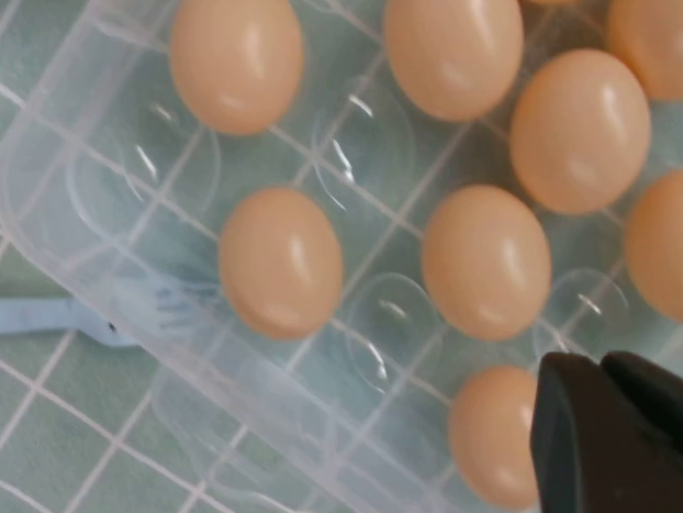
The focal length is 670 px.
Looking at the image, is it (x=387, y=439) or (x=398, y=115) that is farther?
(x=387, y=439)

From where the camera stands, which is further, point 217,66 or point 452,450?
point 452,450

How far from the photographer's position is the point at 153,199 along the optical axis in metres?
0.259

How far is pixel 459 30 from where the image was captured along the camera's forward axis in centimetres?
20.0

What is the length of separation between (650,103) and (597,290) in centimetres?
7.0

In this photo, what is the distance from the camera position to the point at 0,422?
282mm

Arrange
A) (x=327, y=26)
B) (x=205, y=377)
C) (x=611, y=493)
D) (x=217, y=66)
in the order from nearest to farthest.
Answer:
(x=611, y=493)
(x=217, y=66)
(x=327, y=26)
(x=205, y=377)

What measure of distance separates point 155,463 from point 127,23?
175mm

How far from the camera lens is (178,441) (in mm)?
279

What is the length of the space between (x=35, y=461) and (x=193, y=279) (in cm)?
10.8

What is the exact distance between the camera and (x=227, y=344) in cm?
26.9

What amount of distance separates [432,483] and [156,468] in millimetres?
115

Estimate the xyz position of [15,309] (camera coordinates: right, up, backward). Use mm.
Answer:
(-128, -21, -265)

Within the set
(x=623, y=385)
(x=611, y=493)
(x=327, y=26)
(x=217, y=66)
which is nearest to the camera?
(x=611, y=493)

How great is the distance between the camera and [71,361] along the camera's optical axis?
0.900ft

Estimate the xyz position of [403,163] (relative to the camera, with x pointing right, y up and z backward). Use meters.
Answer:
(0.023, 0.035, -0.251)

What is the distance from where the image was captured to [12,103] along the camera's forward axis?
25.4 cm

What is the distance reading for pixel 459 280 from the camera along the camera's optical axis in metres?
0.220

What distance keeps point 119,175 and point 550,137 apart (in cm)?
15.8

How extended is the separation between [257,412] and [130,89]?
135 mm

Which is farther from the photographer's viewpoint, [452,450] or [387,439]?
[387,439]

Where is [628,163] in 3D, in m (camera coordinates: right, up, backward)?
(0.088, 0.029, -0.206)

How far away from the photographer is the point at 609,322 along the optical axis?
259 mm
